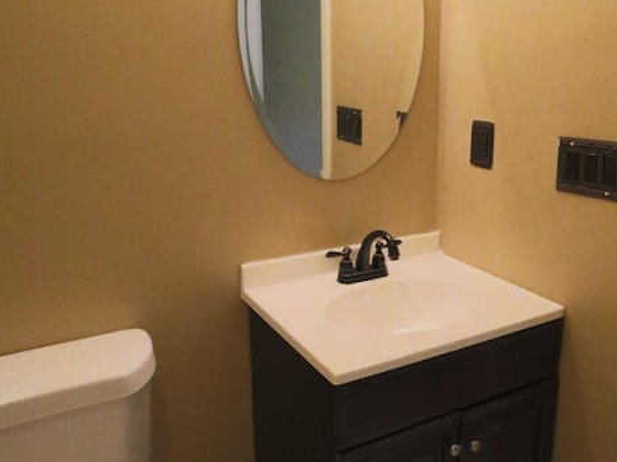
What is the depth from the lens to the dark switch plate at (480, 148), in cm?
160.1
